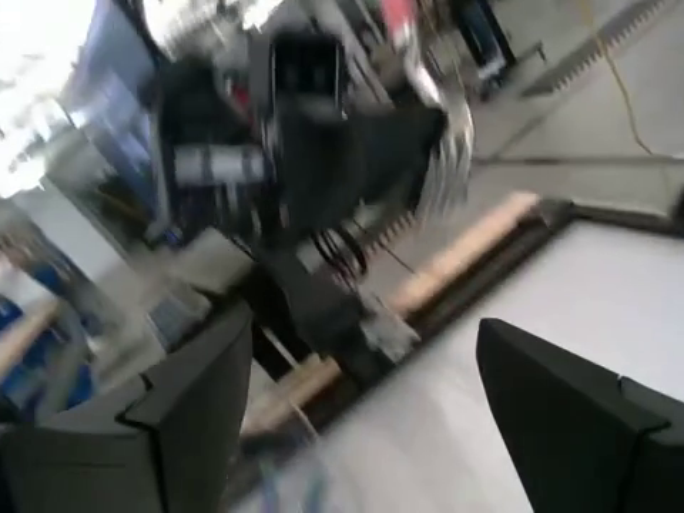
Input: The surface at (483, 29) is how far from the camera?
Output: Approximately 4658 millimetres.
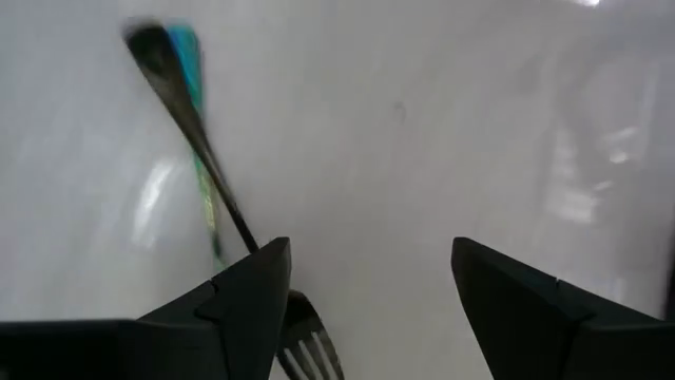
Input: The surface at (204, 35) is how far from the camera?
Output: Approximately 186 millimetres.
